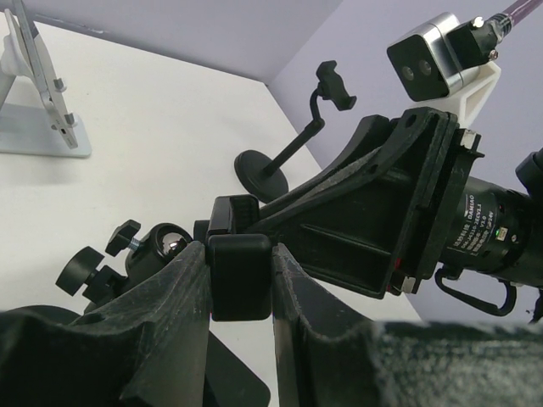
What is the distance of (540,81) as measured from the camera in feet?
2.127

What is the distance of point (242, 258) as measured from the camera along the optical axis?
134mm

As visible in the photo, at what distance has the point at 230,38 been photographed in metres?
0.759

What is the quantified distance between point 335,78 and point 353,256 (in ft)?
1.301

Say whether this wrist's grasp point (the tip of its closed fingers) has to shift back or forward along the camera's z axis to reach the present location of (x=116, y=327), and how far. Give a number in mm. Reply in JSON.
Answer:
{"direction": "back", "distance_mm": 84}

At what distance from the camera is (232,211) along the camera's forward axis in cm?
18.8

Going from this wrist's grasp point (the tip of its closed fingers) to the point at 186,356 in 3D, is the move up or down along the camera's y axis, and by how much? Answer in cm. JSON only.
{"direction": "down", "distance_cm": 1.9}

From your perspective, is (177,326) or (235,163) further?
(235,163)

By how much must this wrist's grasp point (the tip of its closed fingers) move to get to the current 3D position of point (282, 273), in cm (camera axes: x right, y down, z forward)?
(1.6, 0.2, -4.2)

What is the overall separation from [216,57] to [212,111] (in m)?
0.179

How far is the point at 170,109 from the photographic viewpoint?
0.594 metres

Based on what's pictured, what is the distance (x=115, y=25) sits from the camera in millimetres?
598

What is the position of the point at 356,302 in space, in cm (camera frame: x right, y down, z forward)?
(14.4, 16.8, 63.0)

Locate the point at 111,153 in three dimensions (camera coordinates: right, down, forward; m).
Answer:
(-0.202, -0.064, 0.454)

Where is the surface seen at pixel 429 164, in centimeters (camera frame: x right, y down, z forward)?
(7.9, -1.9, 18.8)

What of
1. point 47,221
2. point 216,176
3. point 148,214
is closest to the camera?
point 47,221

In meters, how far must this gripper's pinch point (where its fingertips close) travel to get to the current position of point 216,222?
0.024

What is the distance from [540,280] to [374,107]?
64.5 cm

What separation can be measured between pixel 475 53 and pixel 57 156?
0.400 metres

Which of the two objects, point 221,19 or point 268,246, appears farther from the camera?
point 221,19

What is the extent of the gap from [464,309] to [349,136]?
43.1 centimetres

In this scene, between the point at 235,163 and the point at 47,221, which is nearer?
the point at 47,221

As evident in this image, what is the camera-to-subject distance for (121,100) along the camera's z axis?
1.726 ft

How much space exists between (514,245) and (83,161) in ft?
1.369

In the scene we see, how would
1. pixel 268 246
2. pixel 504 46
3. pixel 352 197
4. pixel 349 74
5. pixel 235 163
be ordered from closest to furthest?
1. pixel 268 246
2. pixel 352 197
3. pixel 235 163
4. pixel 504 46
5. pixel 349 74

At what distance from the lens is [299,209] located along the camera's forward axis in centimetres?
19.5

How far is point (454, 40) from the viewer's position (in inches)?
7.90
